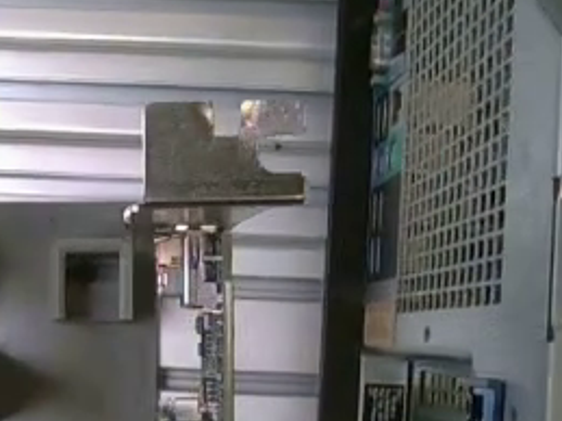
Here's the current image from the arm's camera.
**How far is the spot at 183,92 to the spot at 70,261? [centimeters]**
9.6 cm

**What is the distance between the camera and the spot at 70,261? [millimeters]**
Estimated at 309 mm.

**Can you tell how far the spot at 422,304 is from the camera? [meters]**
It's about 0.281 m away.

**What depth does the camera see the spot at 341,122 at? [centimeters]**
35.7 cm or so.

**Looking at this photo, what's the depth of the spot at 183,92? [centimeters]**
It's about 36.7 cm away.

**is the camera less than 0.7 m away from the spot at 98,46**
Yes

